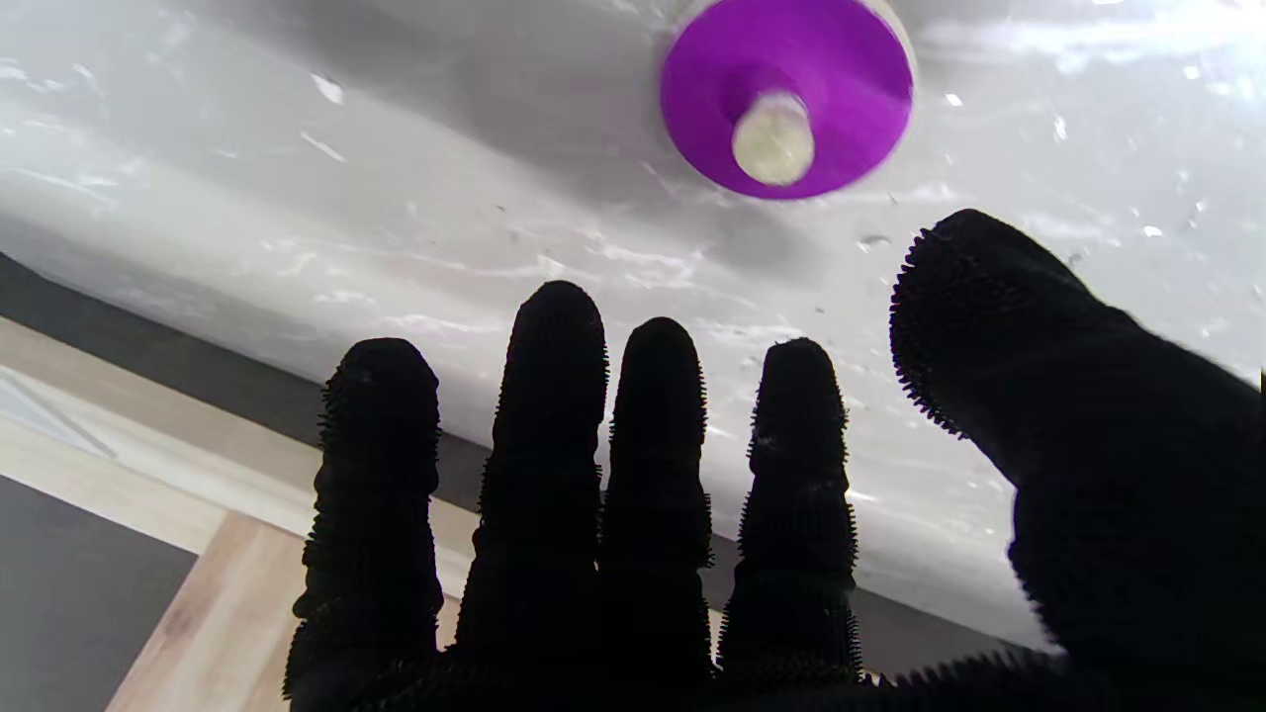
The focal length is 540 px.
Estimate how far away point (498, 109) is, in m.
0.118
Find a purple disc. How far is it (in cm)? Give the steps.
Pixel: (811, 47)
Edges: (661, 99), (911, 99)
Span in pixels = 911 - 661 = 250 px
True span ~ 4.1 cm
Distance from the camera = focal length * true span / span in pixels = 540 * 4.1 / 250 = 8.9 cm
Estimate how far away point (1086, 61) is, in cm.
7.5
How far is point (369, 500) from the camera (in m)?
0.094
